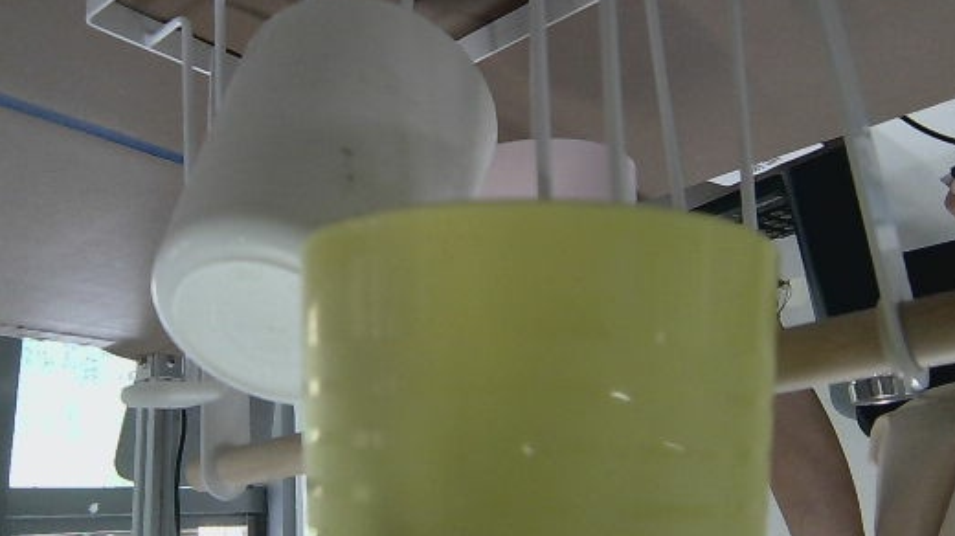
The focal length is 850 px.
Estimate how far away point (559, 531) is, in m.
0.11
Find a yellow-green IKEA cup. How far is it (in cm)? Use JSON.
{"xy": [542, 375], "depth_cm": 10.8}
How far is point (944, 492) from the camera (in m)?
1.07
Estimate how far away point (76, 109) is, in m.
0.39
